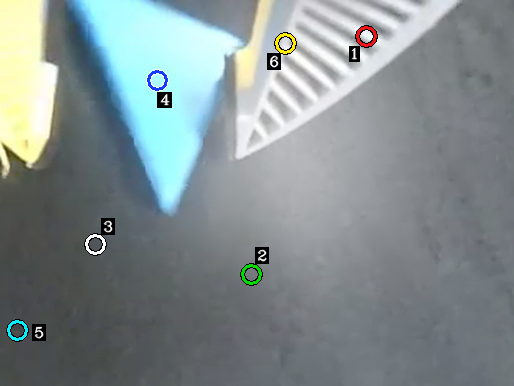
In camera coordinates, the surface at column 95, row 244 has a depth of 11.8 centimeters.
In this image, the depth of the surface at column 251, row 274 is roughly 12.7 centimeters.
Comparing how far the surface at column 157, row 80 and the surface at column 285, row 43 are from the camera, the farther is the surface at column 157, row 80.
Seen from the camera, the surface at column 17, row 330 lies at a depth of 10.8 centimeters.
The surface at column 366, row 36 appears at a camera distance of 9.7 centimeters.
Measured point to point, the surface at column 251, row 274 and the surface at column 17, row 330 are 4.5 centimeters apart.
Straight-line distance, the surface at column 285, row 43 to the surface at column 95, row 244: 5.0 centimeters.
